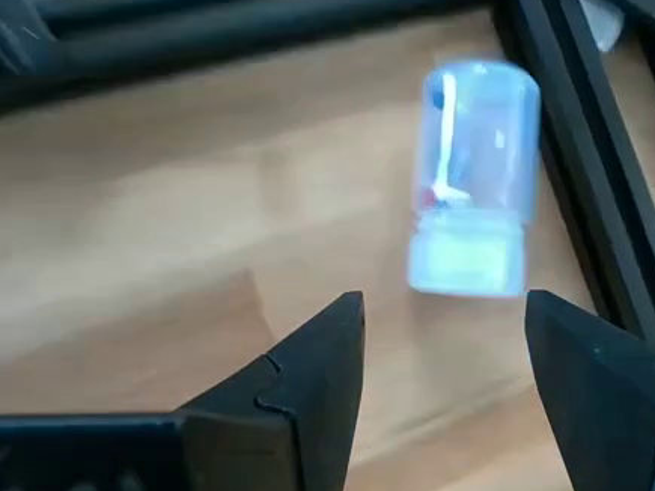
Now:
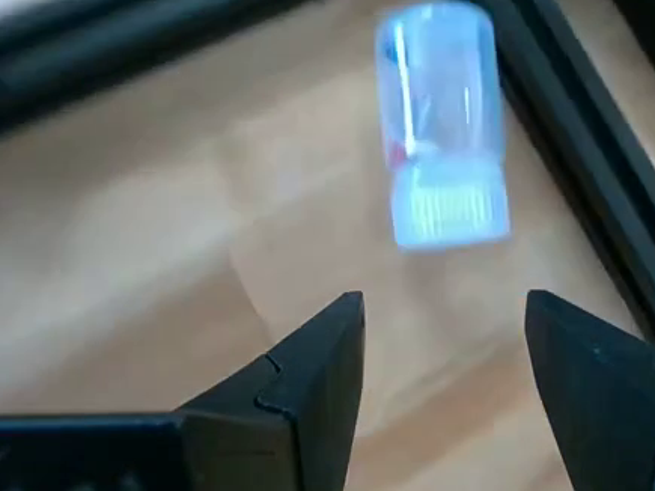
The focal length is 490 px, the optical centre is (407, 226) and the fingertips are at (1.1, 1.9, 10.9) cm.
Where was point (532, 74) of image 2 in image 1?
[573, 142]
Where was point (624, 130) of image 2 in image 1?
[651, 213]
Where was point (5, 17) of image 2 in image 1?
out of view
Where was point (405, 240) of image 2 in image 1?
[418, 282]
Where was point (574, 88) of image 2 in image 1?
[610, 163]
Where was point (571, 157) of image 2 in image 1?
[596, 229]
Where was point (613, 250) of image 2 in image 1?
[616, 314]
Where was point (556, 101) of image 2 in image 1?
[592, 173]
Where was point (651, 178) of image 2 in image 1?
out of view
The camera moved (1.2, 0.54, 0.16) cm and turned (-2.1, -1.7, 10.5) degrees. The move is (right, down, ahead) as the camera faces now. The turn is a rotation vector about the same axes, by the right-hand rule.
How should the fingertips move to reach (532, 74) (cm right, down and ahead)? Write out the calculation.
Same point in image 1: (573, 142)
Lens distortion: small
Without the rotation = (573, 142) rotated by (2.1, 1.7, -10.5) degrees = (571, 92)
Shift in x = 571 - 532 = 39 px
Pixels from centre = 571 - 407 = 164 px
Depth = (focal length × move right - pixels from centre × move ahead) / shift = (490 × 1.2 - 164 × 0.16) / 39 = (588 - 26.24) / 39 = 561.76 / 39 = 14.4 cm
Right of the camera = (x - centre x) × depth / focal length = (532 - 407) × 14.4 / 490 = 3.7 cm
Down from the camera = (y - centre y) × depth / focal length = (74 - 226) × 14.4 / 490 = -4.5 cm
From the fingertips = (right, down, depth) - fingertips = (3.7, -4.5, 14.4) - (1.1, 1.9, 10.9) = (2.6, -6.4, 3.5) cm
If I closed now, would that point be between the fingertips? no
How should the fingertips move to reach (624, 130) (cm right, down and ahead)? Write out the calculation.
Same point in image 1: (651, 213)
Lens distortion: small
Without the rotation = (651, 213) rotated by (2.1, 1.7, -10.5) degrees = (662, 148)
Shift in x = 662 - 624 = 38 px
Pixels from centre = 662 - 407 = 255 px
Depth = (focal length × move right - pixels from centre × move ahead) / shift = (490 × 1.2 - 255 × 0.16) / 38 = (588 - 40.8) / 38 = 547.2 / 38 = 14.4 cm
Right of the camera = (x - centre x) × depth / focal length = (624 - 407) × 14.4 / 490 = 6.4 cm
Down from the camera = (y - centre y) × depth / focal length = (130 - 226) × 14.4 / 490 = -2.8 cm
From the fingertips = (right, down, depth) - fingertips = (6.4, -2.8, 14.4) - (1.1, 1.9, 10.9) = (5.3, -4.7, 3.5) cm
If I closed now, would that point be between the fingertips? no
